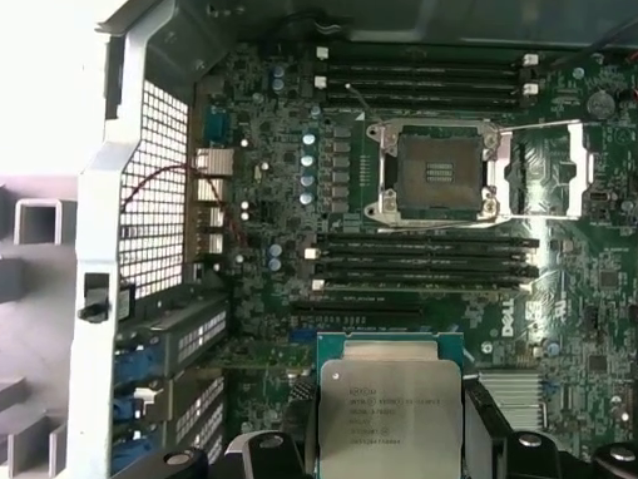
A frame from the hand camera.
The width of the chip near [440, 171] is 5.8 cm.
The real-world distance between the green motherboard near [418, 188] and the chip near [440, 171] is approximately 2.0 cm.
